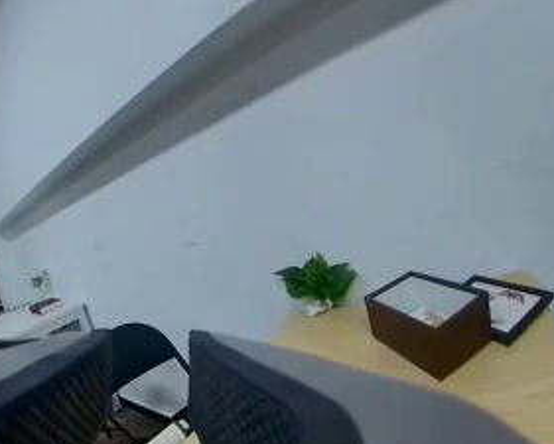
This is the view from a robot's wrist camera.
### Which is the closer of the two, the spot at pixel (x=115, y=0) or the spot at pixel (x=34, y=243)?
The spot at pixel (x=115, y=0).

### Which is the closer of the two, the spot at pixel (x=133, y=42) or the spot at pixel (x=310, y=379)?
The spot at pixel (x=310, y=379).

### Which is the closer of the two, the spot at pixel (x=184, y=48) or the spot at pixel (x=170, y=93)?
The spot at pixel (x=184, y=48).

